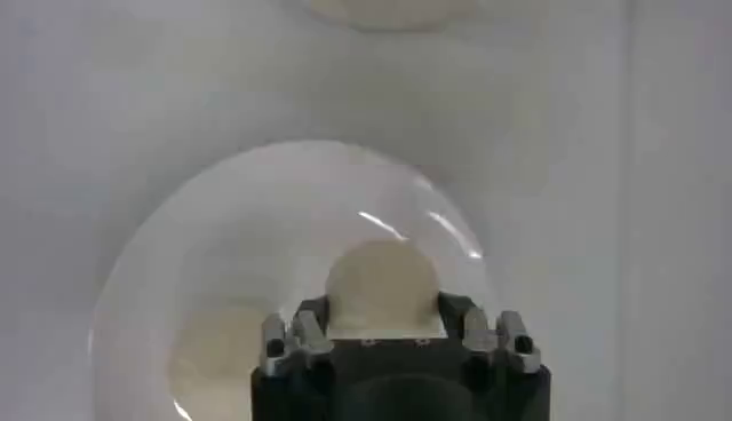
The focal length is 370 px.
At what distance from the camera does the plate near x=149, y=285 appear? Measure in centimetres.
25.9
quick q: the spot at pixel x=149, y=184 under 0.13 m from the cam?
No.
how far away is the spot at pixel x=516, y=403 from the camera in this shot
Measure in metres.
0.118
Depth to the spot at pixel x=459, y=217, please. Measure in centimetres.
32.8
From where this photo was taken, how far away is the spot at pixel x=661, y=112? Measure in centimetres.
42.6
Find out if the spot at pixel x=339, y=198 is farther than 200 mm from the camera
Yes.
